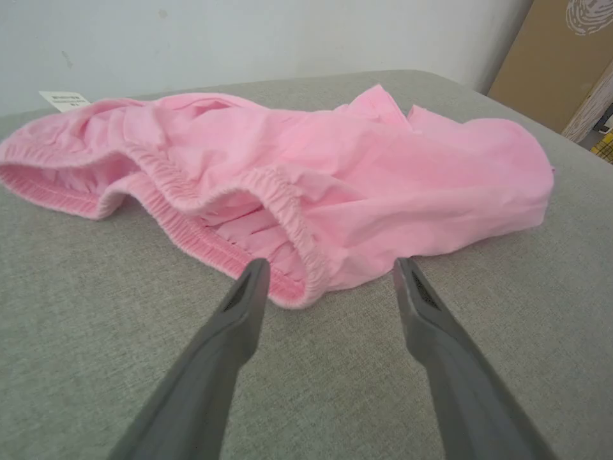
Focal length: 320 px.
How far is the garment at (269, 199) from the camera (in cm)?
19.0
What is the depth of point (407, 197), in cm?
17.2
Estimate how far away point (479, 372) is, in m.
0.062
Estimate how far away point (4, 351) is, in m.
0.121
